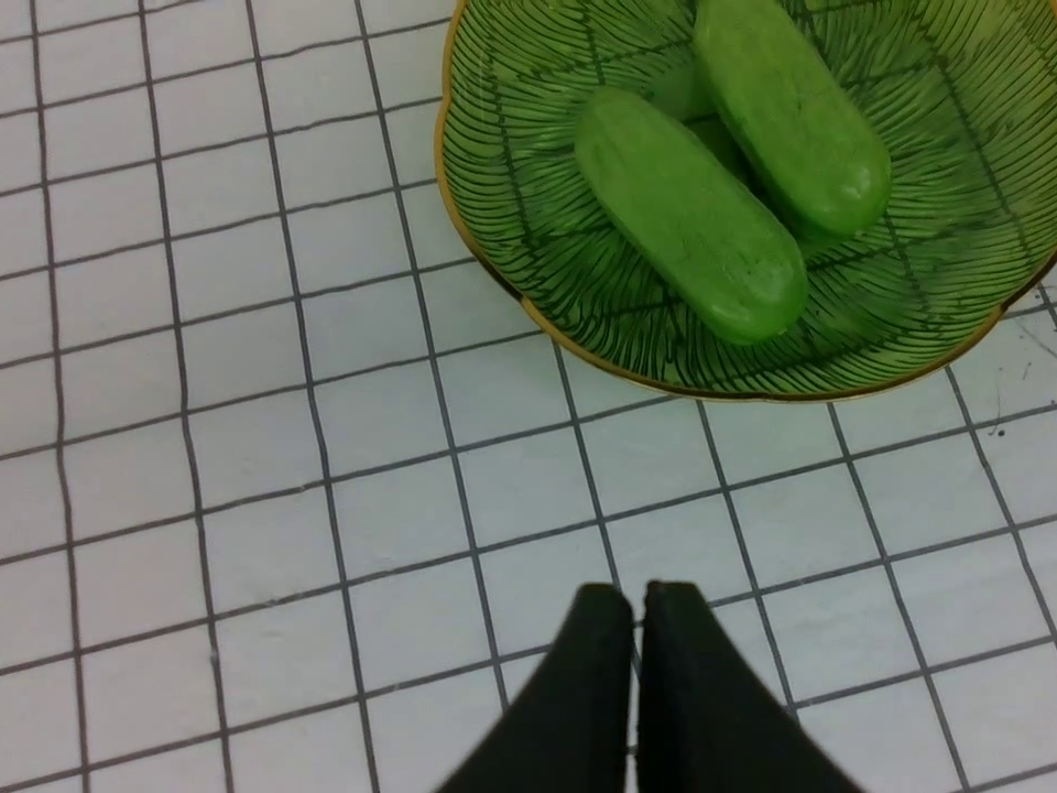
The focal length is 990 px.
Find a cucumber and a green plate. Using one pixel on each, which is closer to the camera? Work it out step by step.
Cucumber: pixel (721, 249), depth ≈ 34.6 cm
Green plate: pixel (956, 67), depth ≈ 41.8 cm
Compare the depths: 34.6 < 41.8
Closer: cucumber
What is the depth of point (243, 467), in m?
0.372
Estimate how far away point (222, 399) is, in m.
0.381
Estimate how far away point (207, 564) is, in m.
0.360
